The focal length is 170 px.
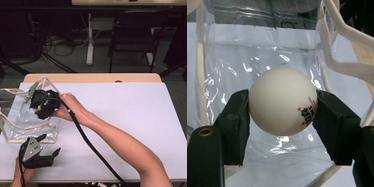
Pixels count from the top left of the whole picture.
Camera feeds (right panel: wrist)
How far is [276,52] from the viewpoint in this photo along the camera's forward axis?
0.34 metres

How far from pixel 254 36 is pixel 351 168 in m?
0.30

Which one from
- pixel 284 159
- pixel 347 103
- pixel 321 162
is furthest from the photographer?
pixel 347 103

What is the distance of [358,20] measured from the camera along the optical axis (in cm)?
126.6

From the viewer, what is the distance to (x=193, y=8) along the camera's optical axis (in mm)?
149

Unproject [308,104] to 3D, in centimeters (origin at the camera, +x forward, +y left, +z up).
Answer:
(8.2, -1.3, -0.5)

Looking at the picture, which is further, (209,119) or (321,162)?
(321,162)

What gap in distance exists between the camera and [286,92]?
0.08 metres

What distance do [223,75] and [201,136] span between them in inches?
9.22

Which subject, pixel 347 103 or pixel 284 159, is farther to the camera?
pixel 347 103

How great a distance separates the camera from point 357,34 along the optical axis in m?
0.15

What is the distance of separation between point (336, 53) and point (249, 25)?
205 mm

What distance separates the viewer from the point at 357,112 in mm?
362

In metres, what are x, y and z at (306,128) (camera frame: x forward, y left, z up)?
(0.304, -0.046, -0.063)

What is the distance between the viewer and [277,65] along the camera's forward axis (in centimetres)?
33.1

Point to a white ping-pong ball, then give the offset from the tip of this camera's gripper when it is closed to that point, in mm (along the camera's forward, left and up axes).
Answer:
[283,101], offset (-35, -1, 5)

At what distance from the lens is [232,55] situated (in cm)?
30.2

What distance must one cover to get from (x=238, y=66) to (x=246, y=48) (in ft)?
0.14
